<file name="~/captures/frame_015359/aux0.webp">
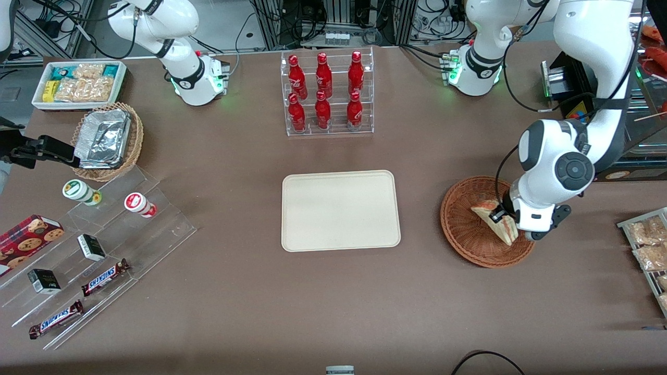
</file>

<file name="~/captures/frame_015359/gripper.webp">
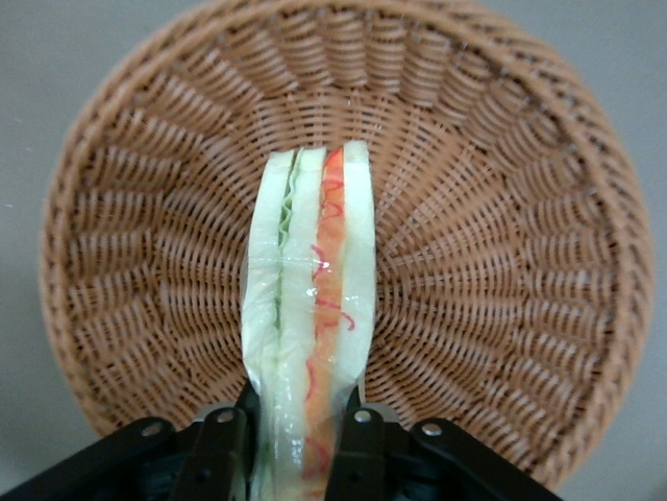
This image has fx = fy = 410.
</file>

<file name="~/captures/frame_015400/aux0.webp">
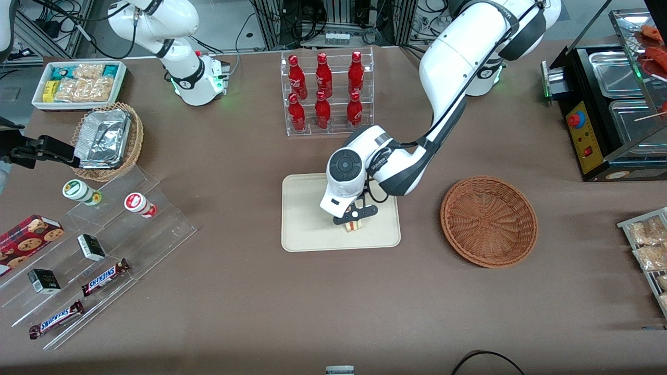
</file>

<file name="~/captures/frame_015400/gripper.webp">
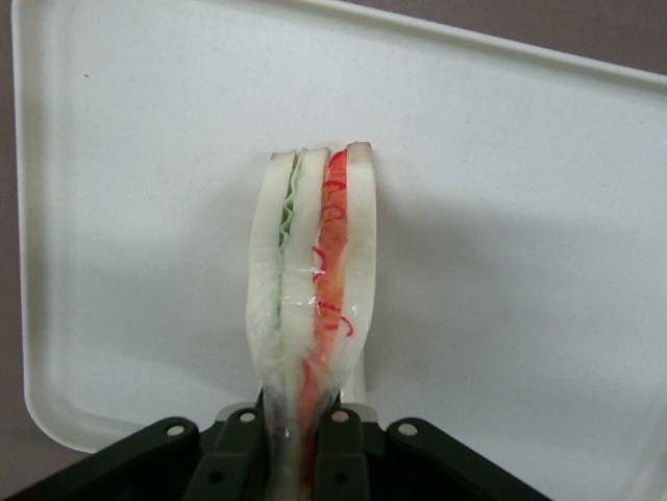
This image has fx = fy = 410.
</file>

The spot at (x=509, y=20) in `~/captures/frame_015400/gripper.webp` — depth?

Approximately 17.7 cm

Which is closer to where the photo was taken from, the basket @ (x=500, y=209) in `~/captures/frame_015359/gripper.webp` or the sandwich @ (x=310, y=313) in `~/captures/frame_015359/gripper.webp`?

The sandwich

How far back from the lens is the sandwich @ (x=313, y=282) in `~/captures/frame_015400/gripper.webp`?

Approximately 13.9 cm

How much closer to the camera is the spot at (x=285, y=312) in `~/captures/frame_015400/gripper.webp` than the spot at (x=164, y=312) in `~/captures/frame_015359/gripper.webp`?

11.6 cm

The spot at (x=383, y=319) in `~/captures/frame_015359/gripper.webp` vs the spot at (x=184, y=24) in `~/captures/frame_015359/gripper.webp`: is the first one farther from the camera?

Yes

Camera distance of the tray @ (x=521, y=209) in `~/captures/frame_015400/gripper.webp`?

Approximately 19.9 cm

